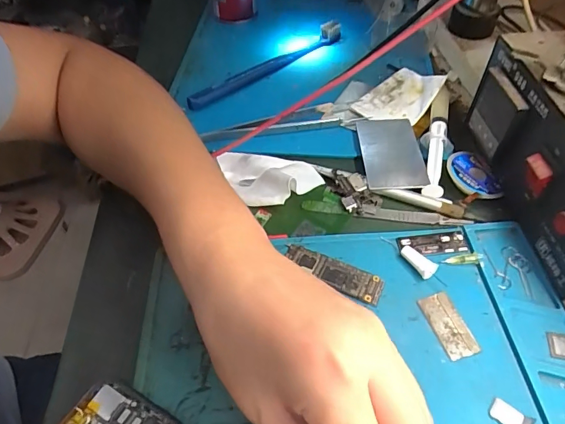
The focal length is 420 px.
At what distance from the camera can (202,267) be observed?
0.20 metres

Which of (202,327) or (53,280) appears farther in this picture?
(53,280)

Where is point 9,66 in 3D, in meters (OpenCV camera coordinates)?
(-0.172, -0.092, 0.265)

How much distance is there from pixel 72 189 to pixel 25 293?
0.34 m

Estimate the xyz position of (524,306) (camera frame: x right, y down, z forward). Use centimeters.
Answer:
(14.2, 5.6, 24.7)

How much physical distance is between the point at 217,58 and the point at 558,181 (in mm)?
332

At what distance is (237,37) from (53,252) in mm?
1003

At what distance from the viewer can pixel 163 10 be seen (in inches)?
22.33

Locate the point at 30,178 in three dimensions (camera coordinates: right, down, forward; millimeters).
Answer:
(-791, -106, 1315)

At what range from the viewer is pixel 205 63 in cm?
43.4

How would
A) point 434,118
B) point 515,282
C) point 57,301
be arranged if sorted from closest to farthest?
point 515,282 < point 434,118 < point 57,301

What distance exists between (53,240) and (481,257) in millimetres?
1232

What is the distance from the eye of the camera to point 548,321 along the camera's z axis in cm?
23.9

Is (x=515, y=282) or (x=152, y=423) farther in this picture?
(x=515, y=282)

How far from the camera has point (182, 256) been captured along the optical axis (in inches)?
8.21

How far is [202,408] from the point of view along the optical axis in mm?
218

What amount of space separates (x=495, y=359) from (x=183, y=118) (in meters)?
0.24

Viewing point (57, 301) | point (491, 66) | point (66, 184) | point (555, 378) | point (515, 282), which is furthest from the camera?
point (66, 184)

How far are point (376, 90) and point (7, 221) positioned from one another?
1.19 m

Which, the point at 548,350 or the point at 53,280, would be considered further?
the point at 53,280

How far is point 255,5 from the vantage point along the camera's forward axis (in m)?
0.49

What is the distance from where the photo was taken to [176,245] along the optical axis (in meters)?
0.21

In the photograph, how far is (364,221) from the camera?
0.29 m
